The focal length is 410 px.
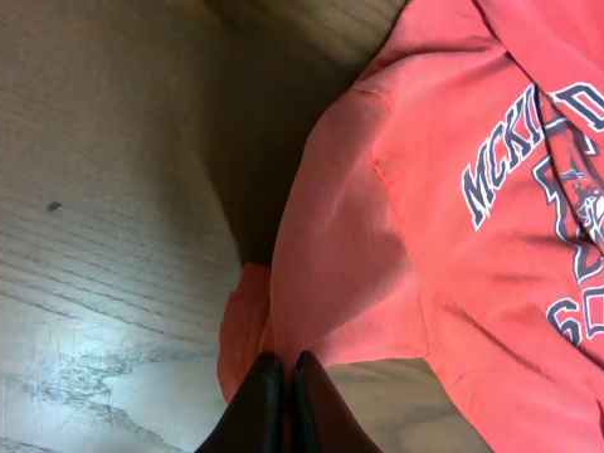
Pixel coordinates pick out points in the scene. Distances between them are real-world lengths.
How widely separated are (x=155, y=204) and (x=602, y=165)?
325 millimetres

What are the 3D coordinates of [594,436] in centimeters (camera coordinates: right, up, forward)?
(24.4, -17.5, 34.6)

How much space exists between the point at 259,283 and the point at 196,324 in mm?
43

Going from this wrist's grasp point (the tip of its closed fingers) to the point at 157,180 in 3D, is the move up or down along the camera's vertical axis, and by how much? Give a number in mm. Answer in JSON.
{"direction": "up", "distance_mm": 59}

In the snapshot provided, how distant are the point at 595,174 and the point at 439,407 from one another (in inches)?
8.34

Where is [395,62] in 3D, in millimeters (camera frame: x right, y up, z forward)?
(59, 104, 260)

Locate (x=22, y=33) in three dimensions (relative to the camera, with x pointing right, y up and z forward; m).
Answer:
(-0.140, 0.097, 0.197)

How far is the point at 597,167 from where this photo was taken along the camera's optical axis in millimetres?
316

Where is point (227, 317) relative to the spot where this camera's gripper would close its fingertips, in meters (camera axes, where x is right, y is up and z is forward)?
(-0.040, -0.020, 0.147)

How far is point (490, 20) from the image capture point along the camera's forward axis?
27.6 centimetres

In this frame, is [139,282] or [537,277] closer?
[139,282]

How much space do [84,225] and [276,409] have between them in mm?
184

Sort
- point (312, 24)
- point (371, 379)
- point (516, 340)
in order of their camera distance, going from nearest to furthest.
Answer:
point (312, 24) → point (371, 379) → point (516, 340)

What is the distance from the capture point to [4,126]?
0.197 metres

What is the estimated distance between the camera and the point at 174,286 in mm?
231

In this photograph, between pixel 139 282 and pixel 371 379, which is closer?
pixel 139 282

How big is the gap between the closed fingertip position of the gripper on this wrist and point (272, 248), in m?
0.157

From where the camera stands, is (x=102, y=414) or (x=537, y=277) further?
(x=537, y=277)

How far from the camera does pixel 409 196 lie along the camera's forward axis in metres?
0.265

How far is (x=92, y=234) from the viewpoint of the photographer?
8.44 inches

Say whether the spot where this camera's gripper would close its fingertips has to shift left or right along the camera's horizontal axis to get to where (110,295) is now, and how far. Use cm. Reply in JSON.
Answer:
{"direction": "left", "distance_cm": 10.1}

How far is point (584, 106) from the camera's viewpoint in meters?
0.300

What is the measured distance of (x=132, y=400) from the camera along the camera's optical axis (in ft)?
0.743

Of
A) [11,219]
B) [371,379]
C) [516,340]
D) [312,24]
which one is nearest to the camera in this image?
[11,219]

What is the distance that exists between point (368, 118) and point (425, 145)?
4.9 cm

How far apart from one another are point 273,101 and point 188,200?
78 millimetres

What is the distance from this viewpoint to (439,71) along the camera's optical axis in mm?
265
